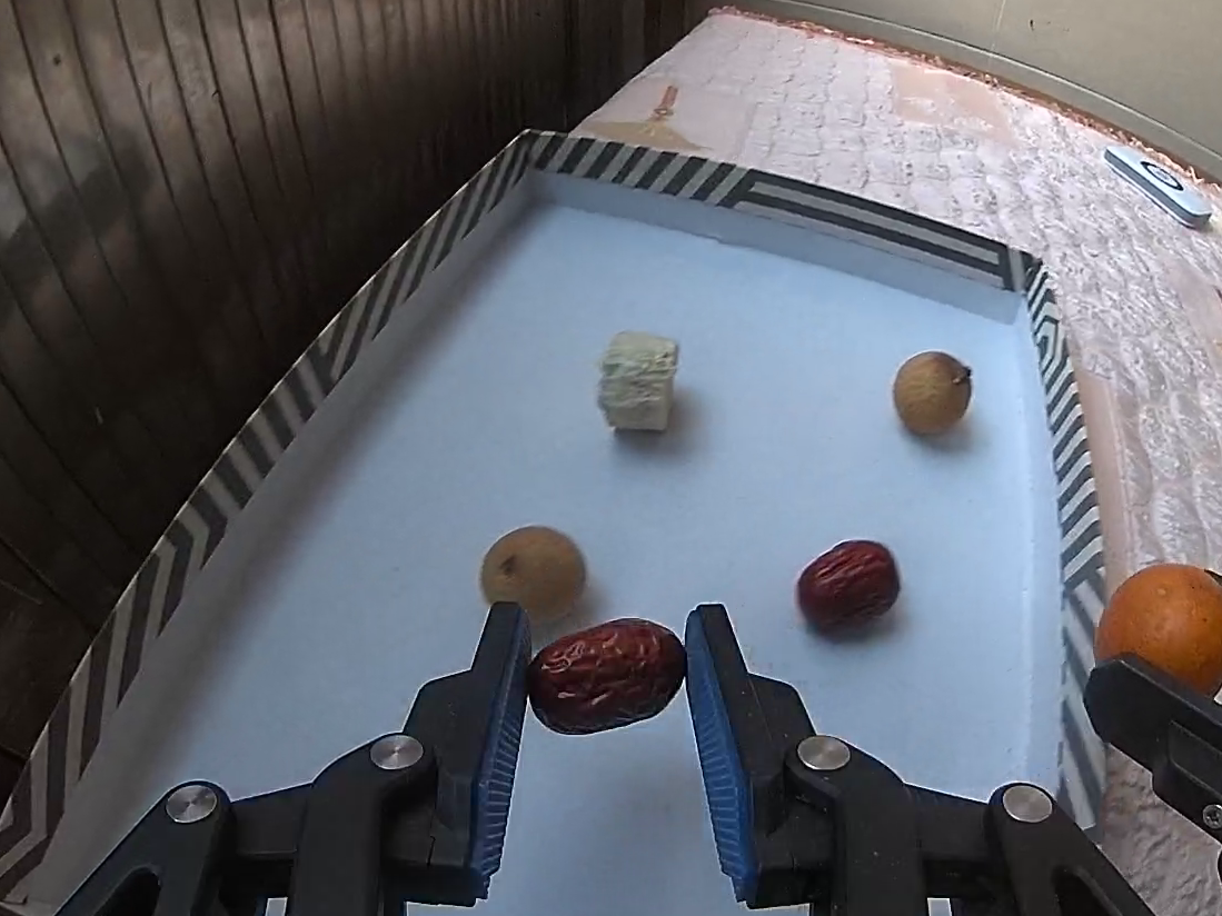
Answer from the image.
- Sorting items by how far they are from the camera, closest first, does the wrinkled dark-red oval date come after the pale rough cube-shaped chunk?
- no
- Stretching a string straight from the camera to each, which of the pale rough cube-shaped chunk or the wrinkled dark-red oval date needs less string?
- the wrinkled dark-red oval date
